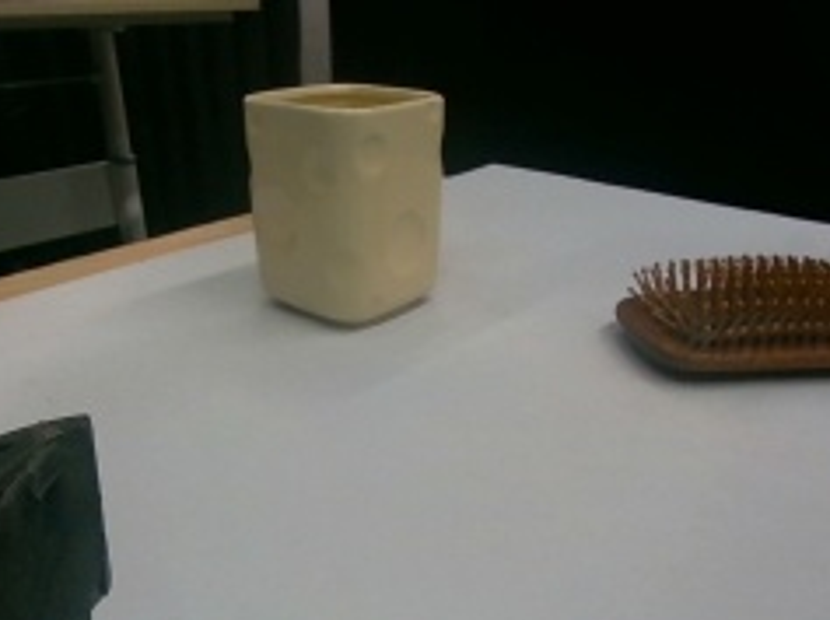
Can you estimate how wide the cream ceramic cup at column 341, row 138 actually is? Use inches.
4 inches
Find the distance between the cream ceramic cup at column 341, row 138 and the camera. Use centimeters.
The cream ceramic cup at column 341, row 138 sits about 35 centimeters away.
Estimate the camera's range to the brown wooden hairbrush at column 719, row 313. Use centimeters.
Approximately 36 centimeters.
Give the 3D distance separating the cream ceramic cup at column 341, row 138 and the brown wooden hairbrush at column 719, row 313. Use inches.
About 8 inches.
